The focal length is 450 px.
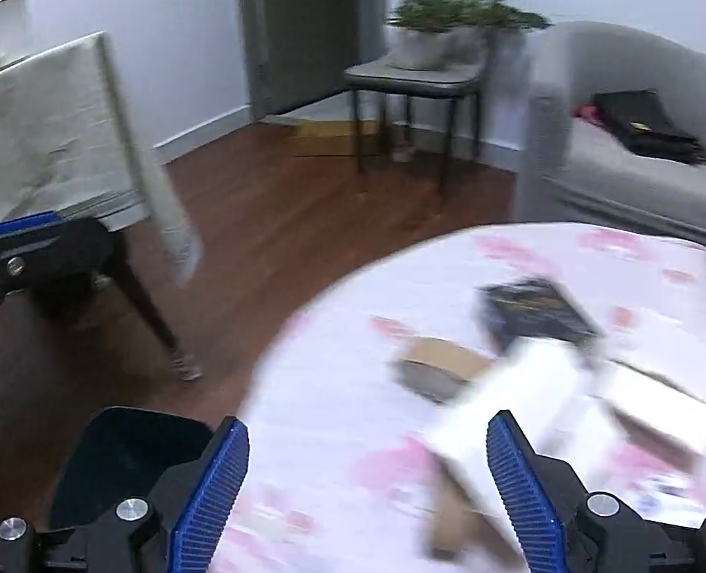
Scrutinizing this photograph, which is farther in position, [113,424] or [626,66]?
[626,66]

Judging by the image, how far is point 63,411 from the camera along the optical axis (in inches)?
33.71

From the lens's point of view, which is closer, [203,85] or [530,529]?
[530,529]

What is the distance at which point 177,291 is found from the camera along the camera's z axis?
3.872 ft

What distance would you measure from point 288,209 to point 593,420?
1401 mm

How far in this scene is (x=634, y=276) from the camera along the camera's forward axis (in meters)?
0.314

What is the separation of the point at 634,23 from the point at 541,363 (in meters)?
1.543

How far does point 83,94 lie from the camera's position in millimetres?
476

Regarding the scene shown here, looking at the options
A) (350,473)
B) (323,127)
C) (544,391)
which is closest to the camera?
(544,391)

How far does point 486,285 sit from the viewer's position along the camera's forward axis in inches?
12.40

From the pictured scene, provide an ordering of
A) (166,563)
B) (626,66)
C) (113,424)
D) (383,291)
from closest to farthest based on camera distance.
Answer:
1. (166,563)
2. (383,291)
3. (113,424)
4. (626,66)

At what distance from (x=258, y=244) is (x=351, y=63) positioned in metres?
1.995

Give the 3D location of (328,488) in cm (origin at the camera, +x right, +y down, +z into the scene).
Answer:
(-1.2, 9.9, 20.1)

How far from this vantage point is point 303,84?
2485mm

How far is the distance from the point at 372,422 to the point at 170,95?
2.103m

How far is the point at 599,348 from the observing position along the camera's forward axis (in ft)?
0.855

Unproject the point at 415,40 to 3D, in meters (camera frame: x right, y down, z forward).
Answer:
(0.191, -0.782, 1.239)

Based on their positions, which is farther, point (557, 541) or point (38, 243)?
point (38, 243)

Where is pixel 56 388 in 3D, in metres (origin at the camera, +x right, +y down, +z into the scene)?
(-0.745, 0.247, 0.910)

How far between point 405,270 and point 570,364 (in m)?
0.173

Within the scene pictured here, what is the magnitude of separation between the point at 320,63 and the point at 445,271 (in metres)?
2.603

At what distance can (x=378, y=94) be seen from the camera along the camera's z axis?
182.2cm

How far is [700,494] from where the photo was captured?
0.552 feet
